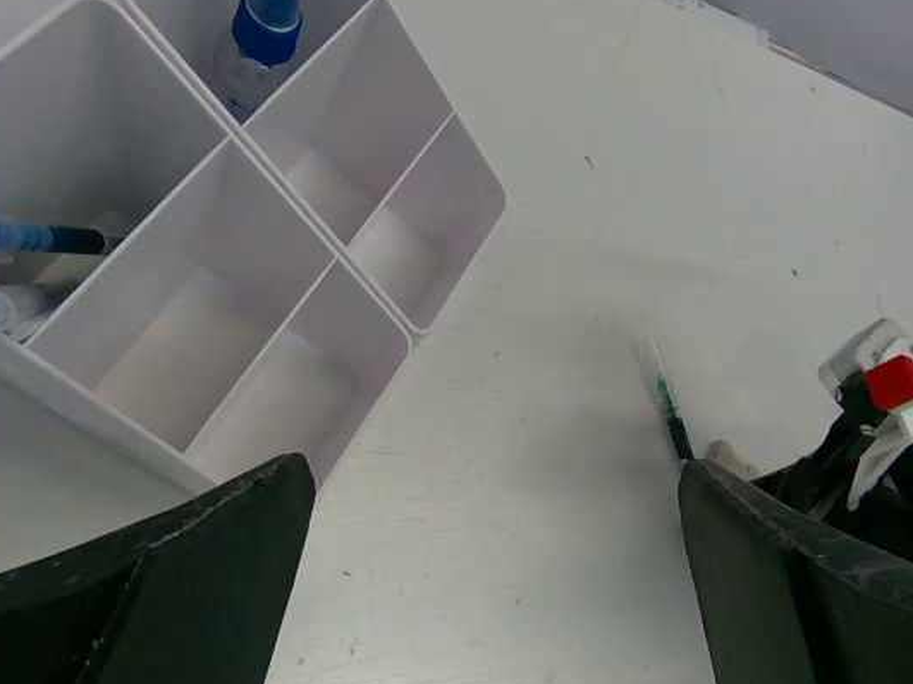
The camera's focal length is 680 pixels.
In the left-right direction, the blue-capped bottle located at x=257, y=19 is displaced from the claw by 0.090 metres left.
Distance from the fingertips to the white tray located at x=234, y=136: 0.154 metres.
